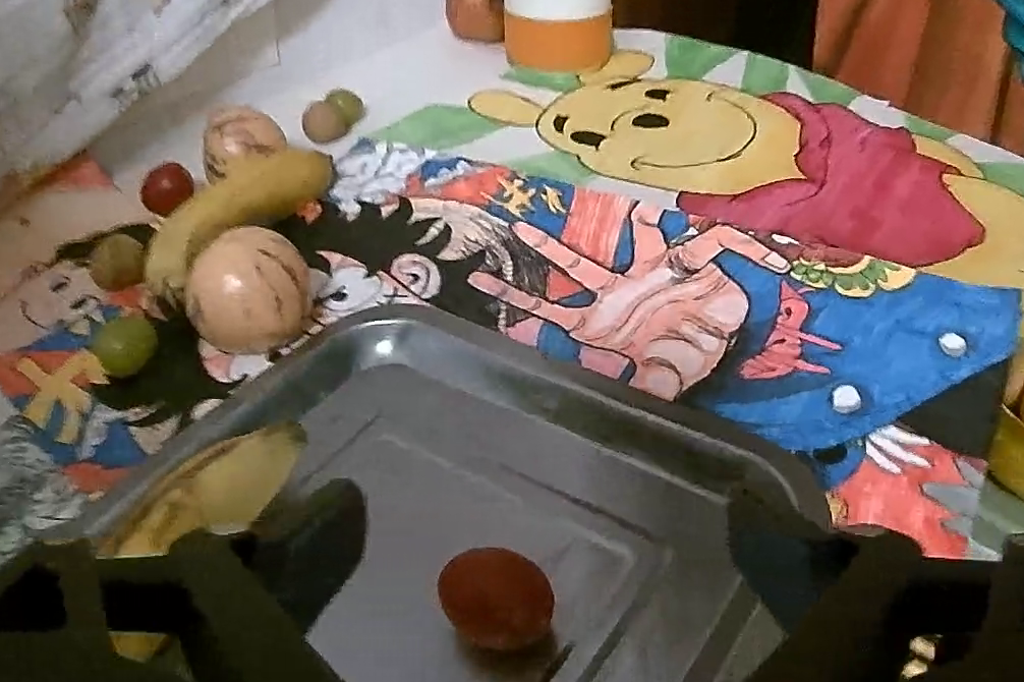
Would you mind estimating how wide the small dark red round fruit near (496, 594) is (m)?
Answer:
0.031 m
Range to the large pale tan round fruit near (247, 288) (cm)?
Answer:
28.0 cm
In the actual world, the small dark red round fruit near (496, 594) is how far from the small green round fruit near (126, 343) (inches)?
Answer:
7.8 in
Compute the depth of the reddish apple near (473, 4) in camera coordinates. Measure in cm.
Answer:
56.9 cm
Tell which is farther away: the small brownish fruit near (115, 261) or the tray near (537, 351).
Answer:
The small brownish fruit
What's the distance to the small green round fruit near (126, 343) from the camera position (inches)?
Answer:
11.2 in
